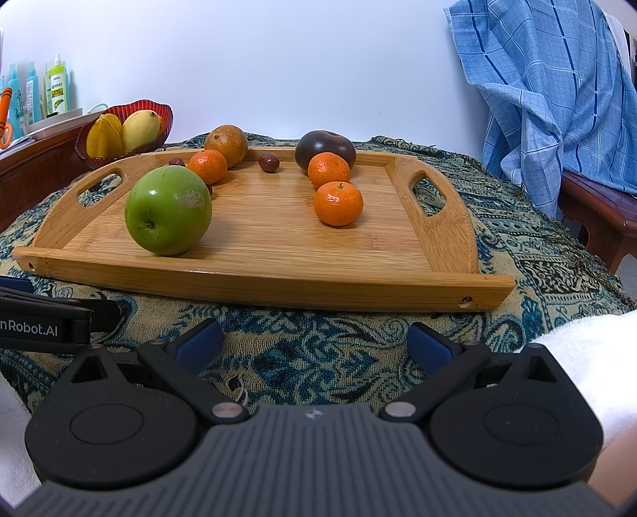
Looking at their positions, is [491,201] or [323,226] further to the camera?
[491,201]

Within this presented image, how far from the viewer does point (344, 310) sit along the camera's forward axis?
0.161 meters

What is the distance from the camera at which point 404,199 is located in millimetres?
270

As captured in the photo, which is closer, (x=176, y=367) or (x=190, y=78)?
(x=176, y=367)

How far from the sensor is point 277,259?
0.191 m

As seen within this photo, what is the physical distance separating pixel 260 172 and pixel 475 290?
0.262 metres

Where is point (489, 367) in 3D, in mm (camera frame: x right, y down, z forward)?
(51, 33, 72)

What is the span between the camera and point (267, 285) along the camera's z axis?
0.153 m

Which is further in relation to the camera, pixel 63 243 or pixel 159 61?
pixel 159 61

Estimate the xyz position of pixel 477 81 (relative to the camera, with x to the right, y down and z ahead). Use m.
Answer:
(0.368, -0.391, 0.517)

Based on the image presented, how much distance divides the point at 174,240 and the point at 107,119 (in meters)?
0.412

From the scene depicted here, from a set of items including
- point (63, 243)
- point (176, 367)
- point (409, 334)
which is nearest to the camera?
point (176, 367)

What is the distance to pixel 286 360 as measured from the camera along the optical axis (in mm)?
140

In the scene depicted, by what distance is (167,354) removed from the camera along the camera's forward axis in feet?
0.252

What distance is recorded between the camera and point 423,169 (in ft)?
0.904

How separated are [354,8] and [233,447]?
782 mm

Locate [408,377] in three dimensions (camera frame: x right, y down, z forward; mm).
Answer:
(46, 62, 134)

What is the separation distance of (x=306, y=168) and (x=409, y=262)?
0.165m

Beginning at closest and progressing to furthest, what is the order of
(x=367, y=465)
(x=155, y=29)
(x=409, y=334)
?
(x=367, y=465) → (x=409, y=334) → (x=155, y=29)

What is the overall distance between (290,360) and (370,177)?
0.241m

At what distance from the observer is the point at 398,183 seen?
11.84 inches

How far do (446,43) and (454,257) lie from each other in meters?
0.689

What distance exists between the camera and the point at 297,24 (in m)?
0.544
